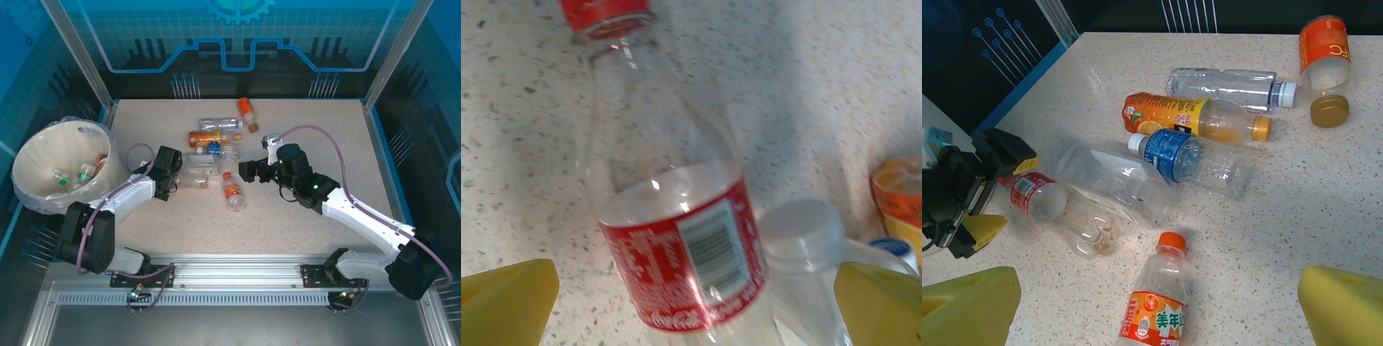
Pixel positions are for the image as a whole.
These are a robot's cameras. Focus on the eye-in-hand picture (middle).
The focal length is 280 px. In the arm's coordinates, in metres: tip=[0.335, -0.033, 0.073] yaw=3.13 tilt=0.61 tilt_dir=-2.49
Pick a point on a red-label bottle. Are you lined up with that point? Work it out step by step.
Red-label bottle: pixel (677, 267)
Going straight down, the gripper lands at: (695, 275)
Offset right in the image: about -0.006 m
Offset up in the image: about 0.004 m
Image right, in the arm's axes = (cos(yaw), sin(yaw)) = (cos(3.13), sin(3.13)) = (-1.000, 0.012)
Image up, in the arm's axes = (-sin(yaw), cos(yaw)) = (-0.012, -1.000)
Move = offset right * image right + offset up * image up = -0.006 * (-1.000, 0.012) + 0.004 * (-0.012, -1.000) = (0.006, -0.004) m
New position = tip + move = (0.335, -0.033) + (0.006, -0.004) = (0.341, -0.037) m
Distance to move = sqrt(0.006^2 + (-0.004)^2) = 0.007 m
Lined up (within 0.02 m)? 0.007 < 0.02, so yes
